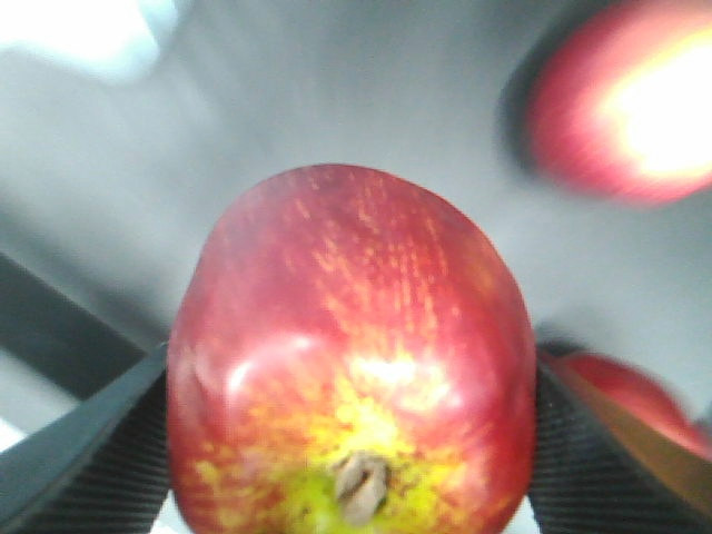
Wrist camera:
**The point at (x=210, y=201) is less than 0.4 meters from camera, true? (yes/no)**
Yes

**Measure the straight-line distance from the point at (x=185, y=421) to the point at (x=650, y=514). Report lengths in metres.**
Roughly 0.063 meters

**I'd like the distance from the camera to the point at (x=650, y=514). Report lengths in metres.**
Roughly 0.065 meters

